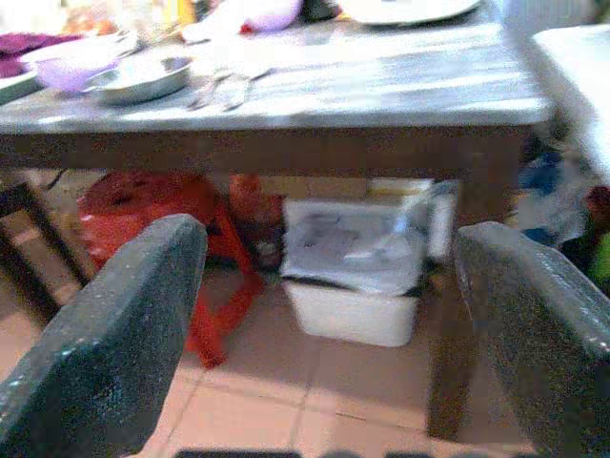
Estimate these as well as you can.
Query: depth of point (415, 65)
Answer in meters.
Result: 0.500
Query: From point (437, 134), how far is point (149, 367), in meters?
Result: 0.380
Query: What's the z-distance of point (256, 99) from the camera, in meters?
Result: 0.464
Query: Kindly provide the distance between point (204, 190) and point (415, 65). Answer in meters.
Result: 0.580
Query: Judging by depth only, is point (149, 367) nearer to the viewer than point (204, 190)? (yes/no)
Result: Yes.
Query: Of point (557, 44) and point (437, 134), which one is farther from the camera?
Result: point (557, 44)
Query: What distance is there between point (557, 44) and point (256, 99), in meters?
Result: 0.420
